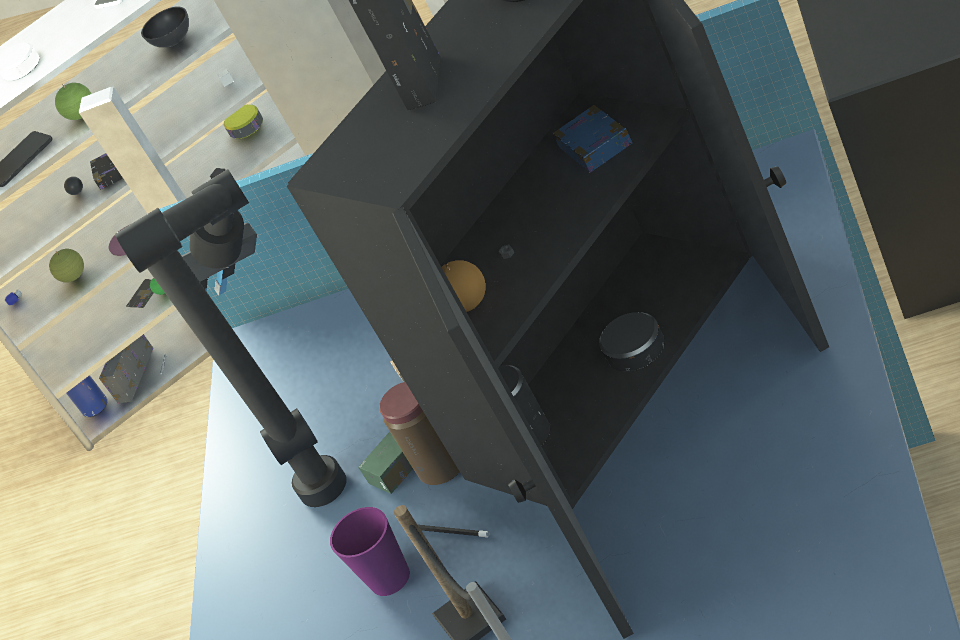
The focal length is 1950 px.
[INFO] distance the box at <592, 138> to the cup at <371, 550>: 0.61 m.
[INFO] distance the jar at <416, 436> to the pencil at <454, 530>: 0.13 m.
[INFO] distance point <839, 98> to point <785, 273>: 0.90 m.
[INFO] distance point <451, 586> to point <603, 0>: 0.77 m.
